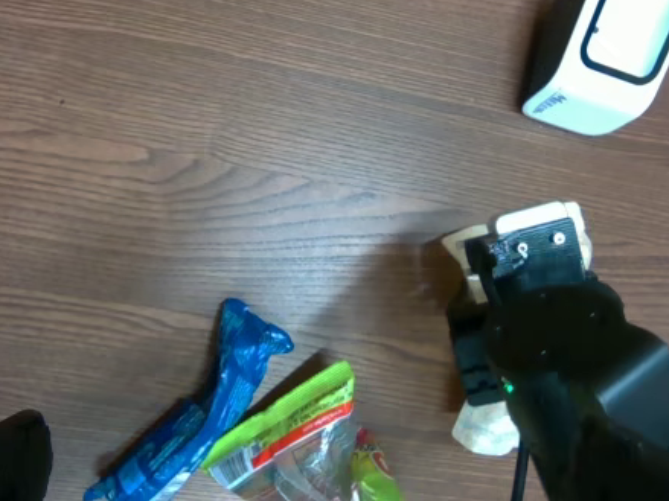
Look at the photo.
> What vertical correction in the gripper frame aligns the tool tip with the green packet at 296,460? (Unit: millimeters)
203 millimeters down
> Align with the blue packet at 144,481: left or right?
Left
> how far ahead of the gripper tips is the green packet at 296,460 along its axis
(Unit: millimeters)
180 millimeters
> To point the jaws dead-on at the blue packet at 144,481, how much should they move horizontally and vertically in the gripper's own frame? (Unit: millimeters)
111 millimeters left and 214 millimeters down
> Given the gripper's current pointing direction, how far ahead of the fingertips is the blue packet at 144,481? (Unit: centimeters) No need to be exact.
17 centimeters
